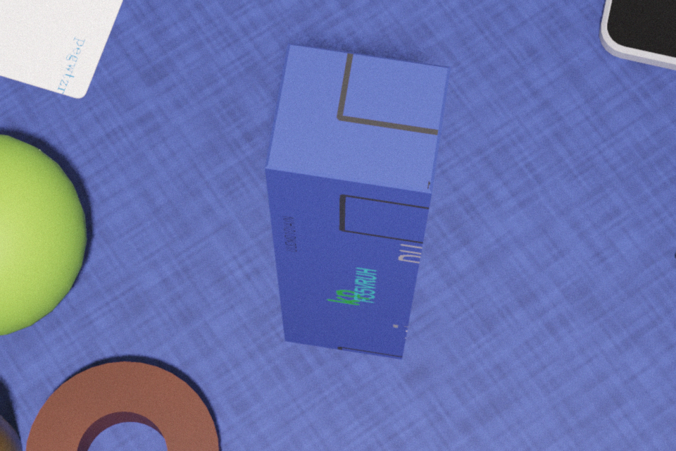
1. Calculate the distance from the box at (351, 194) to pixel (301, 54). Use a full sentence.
From the box at (351, 194) to pixel (301, 54) it is 0.039 metres.
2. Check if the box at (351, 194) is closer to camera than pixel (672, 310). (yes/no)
Yes.
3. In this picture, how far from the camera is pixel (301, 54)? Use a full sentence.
The camera sees pixel (301, 54) at a depth of 0.420 metres.
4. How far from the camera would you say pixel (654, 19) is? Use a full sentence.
Along the camera's viewing axis, pixel (654, 19) is 0.620 metres out.
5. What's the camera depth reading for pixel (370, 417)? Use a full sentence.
Measured from the camera, pixel (370, 417) is 0.578 metres away.
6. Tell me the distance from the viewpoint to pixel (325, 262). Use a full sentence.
From where the picture was taken, pixel (325, 262) is about 0.483 metres away.
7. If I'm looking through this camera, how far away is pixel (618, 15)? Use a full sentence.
Relative to the camera, pixel (618, 15) sits at a depth of 0.620 metres.
